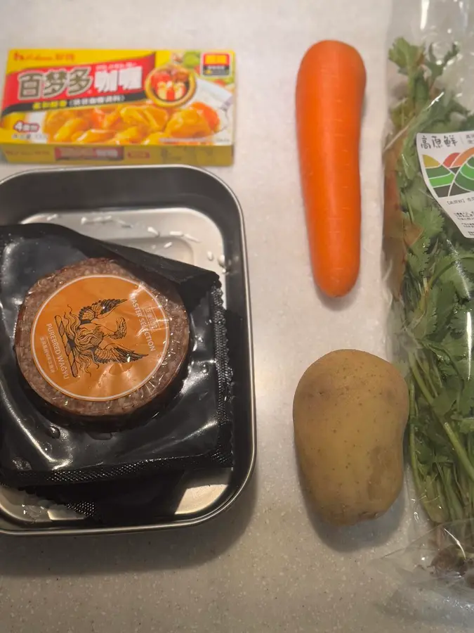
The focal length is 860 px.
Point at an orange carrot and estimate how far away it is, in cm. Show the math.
Pixel: (332, 161)
Edges: (328, 41), (334, 296)
Apparent size = sqrt((334 - 328)^2 + (296 - 41)^2) = 255 px
Actual size ≈ 17.9 cm
Depth = focal length * actual size / apparent size = 860 * 17.9 / 255 = 60.4 cm
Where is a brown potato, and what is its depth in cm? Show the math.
Pixel: (350, 434)
Edges: (350, 349), (352, 522)
Apparent size = sqrt((352 - 350)^2 + (522 - 349)^2) = 173 px
Actual size ≈ 9.9 cm
Depth = focal length * actual size / apparent size = 860 * 9.9 / 173 = 49.2 cm
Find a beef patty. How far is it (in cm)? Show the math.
Pixel: (100, 339)
Edges: (15, 339), (189, 337)
Apparent size = sqrt((189 - 15)^2 + (339 - 337)^2) = 174 px
Actual size ≈ 10.6 cm
Depth = focal length * actual size / apparent size = 860 * 10.6 / 174 = 52.4 cm
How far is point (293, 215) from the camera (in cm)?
61.4
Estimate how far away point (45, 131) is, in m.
0.60
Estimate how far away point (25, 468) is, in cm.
50.5
